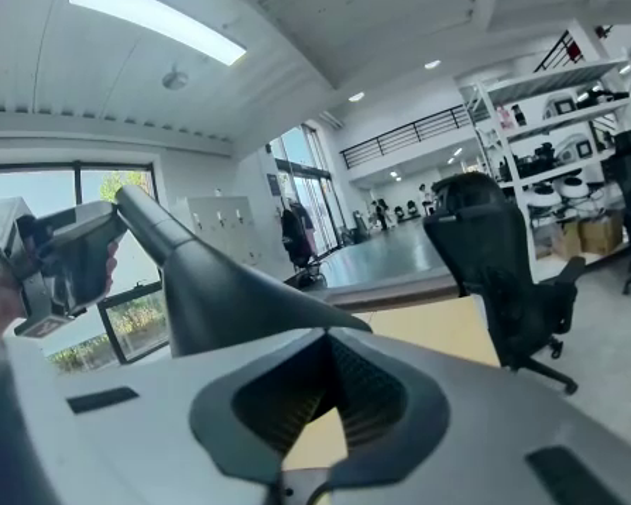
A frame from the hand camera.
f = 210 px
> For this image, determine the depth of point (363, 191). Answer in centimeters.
515.2 centimeters
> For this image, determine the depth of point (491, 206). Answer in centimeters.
54.7 centimeters
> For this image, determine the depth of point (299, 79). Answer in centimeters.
194.2 centimeters
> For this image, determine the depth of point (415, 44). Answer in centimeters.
152.3 centimeters
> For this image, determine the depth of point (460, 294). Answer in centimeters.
89.8 centimeters
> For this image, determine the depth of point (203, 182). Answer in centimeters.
259.0 centimeters
